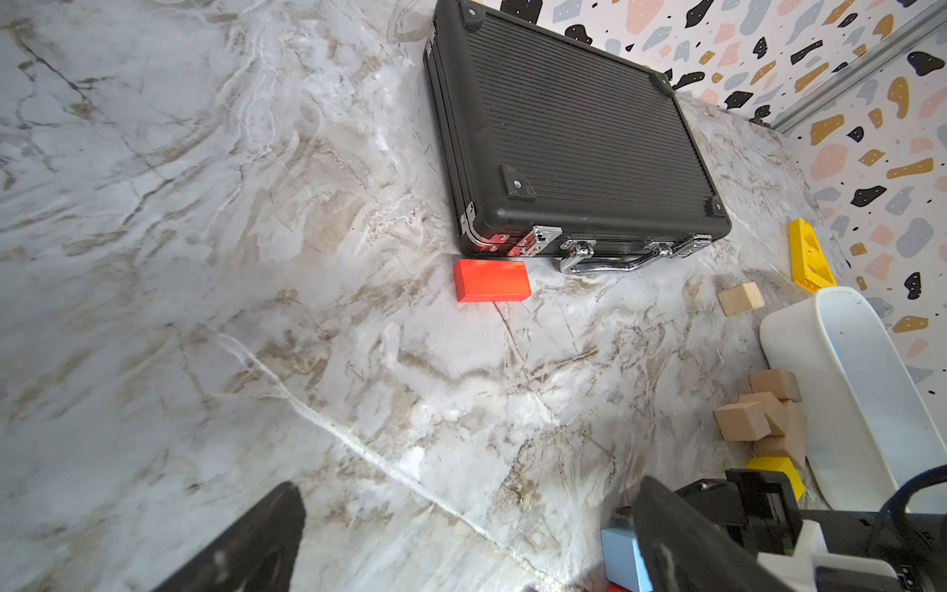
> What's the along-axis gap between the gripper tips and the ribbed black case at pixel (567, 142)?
The ribbed black case at pixel (567, 142): 24.5 cm.
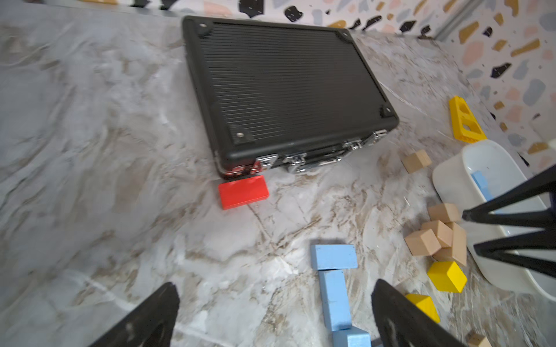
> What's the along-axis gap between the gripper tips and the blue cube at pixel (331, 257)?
The blue cube at pixel (331, 257): 12.2 cm.
